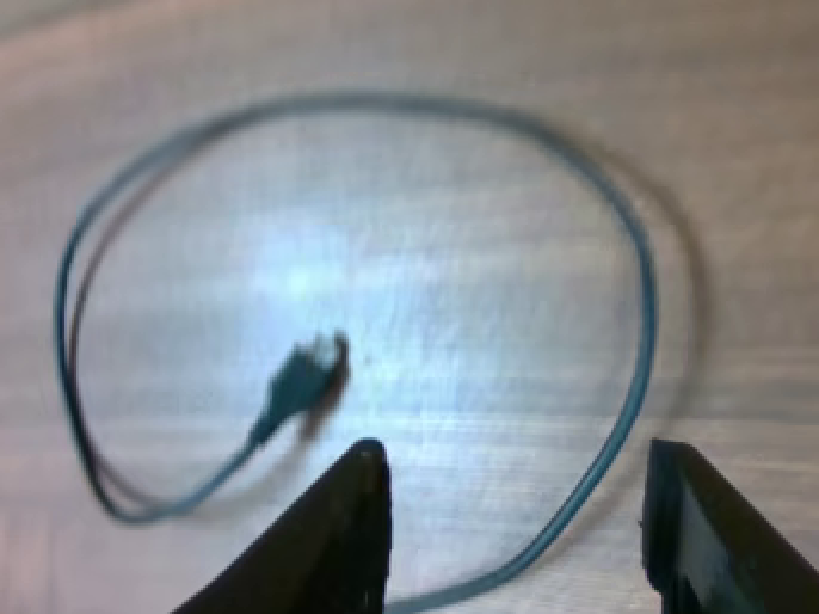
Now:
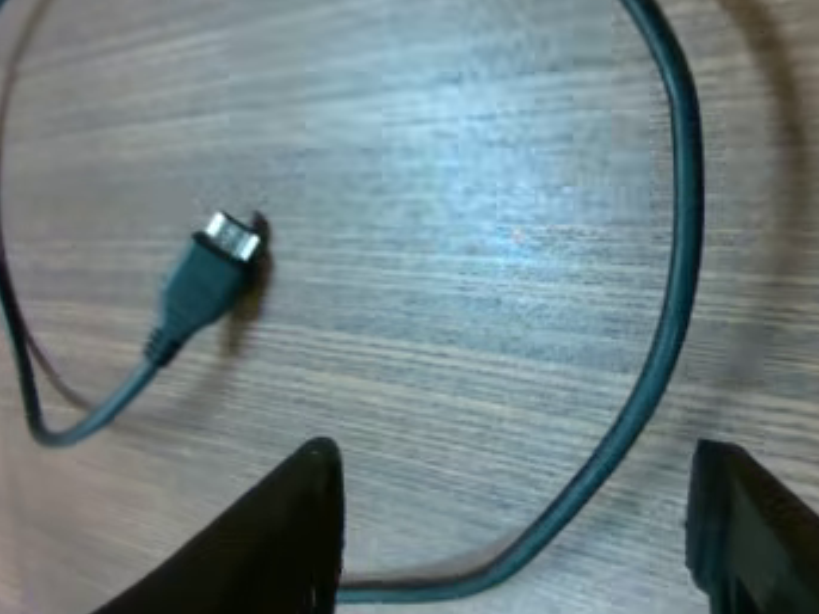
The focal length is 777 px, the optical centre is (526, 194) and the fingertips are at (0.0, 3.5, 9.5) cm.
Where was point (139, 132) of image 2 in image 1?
[234, 280]
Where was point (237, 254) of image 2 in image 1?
[324, 362]
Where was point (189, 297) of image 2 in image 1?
[284, 394]
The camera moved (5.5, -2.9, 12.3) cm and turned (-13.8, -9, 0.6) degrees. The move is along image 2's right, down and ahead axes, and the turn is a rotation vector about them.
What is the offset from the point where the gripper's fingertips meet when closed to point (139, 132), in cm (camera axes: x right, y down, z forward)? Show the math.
Same point in image 1: (234, 280)
Lens distortion: small
Without the rotation = (234, 280) rotated by (13.8, 9, -0.6) degrees = (366, 94)
Parallax in x = 366 - 139 = 227 px
Pixels from centre = 366 - 526 = -160 px
Depth = (focal length · move right - pixels from centre · move ahead) / parallax = (777 · 5.5 - (-160) · 12.3) / 227 = (4273.5 - (-1968)) / 227 = 6241.5 / 227 = 27.5 cm
Right of the camera = (x - centre x) · depth / focal length = (139 - 526) · 27.5 / 777 = -13.7 cm
Down from the camera = (y - centre y) · depth / focal length = (132 - 194) · 27.5 / 777 = -2.2 cm
From the fingertips = (right, down, depth) - fingertips = (-13.7, -2.2, 27.5) - (0.0, 3.5, 9.5) = (-13.7, -5.7, 18.0) cm
Between the fingers? no
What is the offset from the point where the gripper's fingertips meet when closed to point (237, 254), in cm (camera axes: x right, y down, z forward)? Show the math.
Same point in image 1: (324, 362)
Lens distortion: small
Without the rotation = (324, 362) rotated by (13.8, 9, -0.6) degrees = (454, 171)
Parallax in x = 454 - 237 = 217 px
Pixels from centre = 454 - 526 = -72 px
Depth = (focal length · move right - pixels from centre · move ahead) / parallax = (777 · 5.5 - (-72) · 12.3) / 217 = (4273.5 - (-885.6)) / 217 = 5159.1 / 217 = 23.8 cm
Right of the camera = (x - centre x) · depth / focal length = (237 - 526) · 23.8 / 777 = -8.9 cm
Down from the camera = (y - centre y) · depth / focal length = (254 - 194) · 23.8 / 777 = 1.8 cm
From the fingertips = (right, down, depth) - fingertips = (-8.9, 1.8, 23.8) - (0.0, 3.5, 9.5) = (-8.9, -1.7, 14.3) cm
Between the fingers? no
